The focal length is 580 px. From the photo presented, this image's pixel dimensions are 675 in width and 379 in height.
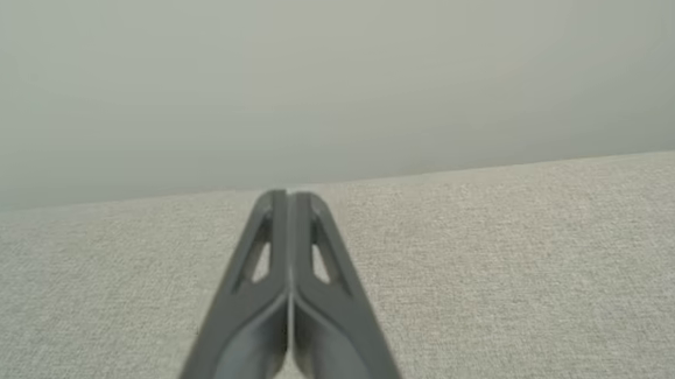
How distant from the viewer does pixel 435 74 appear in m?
0.62

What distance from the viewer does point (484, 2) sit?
57.7 centimetres

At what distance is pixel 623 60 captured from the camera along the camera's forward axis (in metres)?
0.59

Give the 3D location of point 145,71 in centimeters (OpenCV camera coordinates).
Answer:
(-23.3, -14.3, 66.5)

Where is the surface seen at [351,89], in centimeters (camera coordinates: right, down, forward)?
(1.5, -11.3, 64.3)

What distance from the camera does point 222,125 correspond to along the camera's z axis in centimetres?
69.0

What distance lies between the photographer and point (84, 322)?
341 mm

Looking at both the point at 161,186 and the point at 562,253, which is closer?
the point at 562,253

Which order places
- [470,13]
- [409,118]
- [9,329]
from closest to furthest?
1. [9,329]
2. [470,13]
3. [409,118]

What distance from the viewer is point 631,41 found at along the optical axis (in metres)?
0.58

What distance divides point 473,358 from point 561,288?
2.86 inches

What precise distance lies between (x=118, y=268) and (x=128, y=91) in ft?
1.17

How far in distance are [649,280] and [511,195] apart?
118 mm

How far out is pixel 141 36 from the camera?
64.1 cm

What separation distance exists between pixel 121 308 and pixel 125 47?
1.333ft

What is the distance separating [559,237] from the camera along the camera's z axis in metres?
0.37

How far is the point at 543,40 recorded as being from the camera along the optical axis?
589mm

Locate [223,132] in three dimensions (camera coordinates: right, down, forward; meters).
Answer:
(-0.142, -0.071, 0.695)

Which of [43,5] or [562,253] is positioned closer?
[562,253]

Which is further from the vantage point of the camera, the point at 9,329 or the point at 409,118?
the point at 409,118

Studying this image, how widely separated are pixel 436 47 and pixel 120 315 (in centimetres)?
42.0

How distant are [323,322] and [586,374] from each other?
24.1 centimetres

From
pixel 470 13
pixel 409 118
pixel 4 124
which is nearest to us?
pixel 470 13
